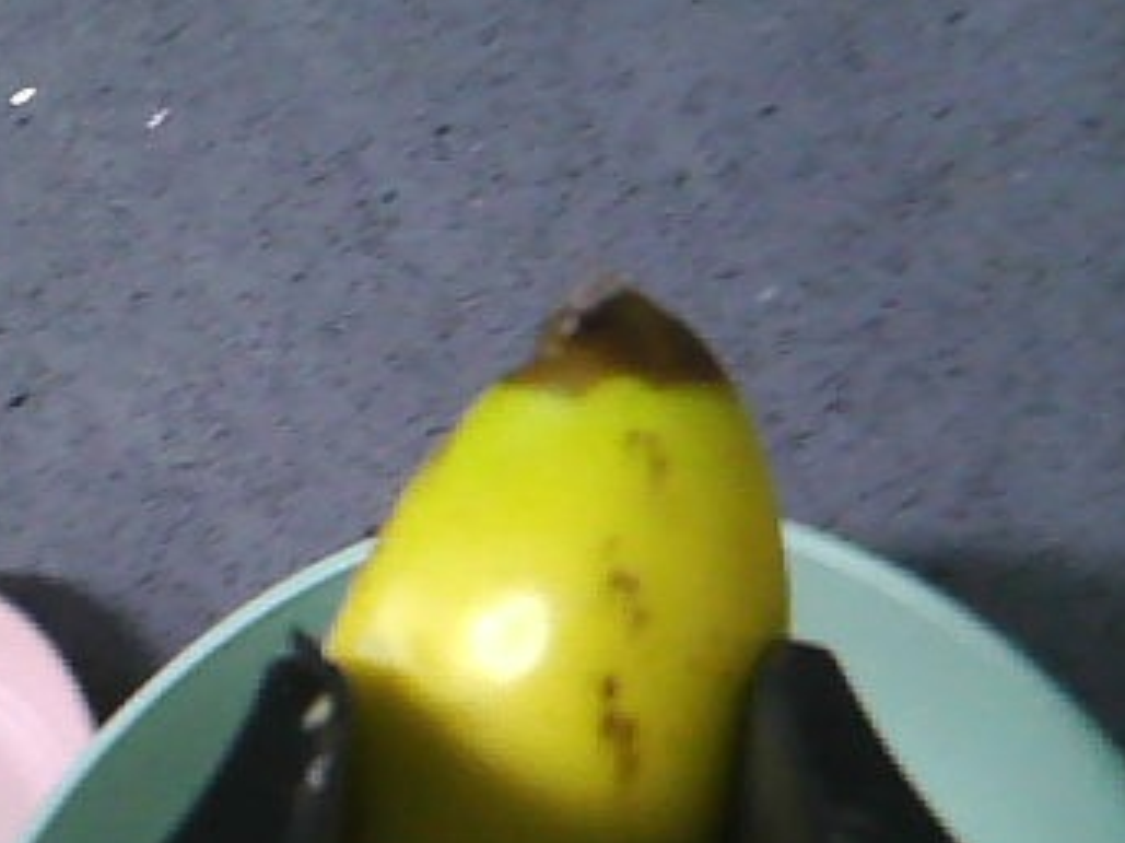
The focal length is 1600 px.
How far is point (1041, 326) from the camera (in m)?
0.338
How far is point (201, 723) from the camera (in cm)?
26.4
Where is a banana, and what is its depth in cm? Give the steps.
Position in the image: (565, 605)
Endpoints: (356, 709), (735, 742)
Apparent size = √((735 - 356)² + (742 - 709)²) = 380 px
Real size ≈ 2.4 cm
Depth = focal length · real size / apparent size = 1600 · 2.4 / 380 = 10.1 cm
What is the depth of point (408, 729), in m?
0.100
